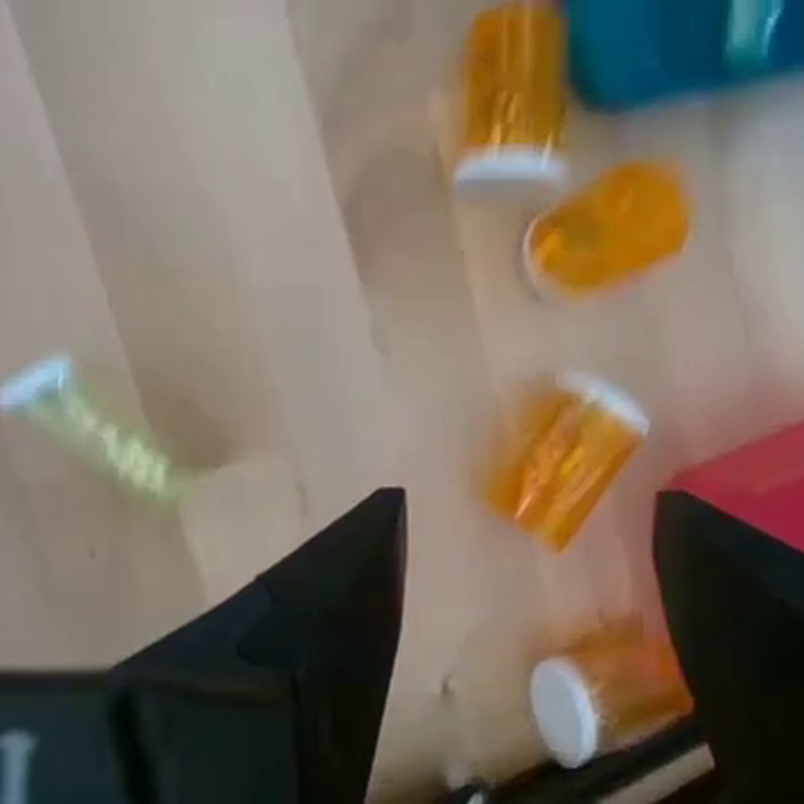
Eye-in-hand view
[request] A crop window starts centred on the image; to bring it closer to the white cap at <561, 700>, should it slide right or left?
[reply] Right
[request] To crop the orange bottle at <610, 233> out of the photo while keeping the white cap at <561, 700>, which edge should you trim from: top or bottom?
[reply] Top
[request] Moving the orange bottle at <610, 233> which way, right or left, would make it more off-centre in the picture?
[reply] Right
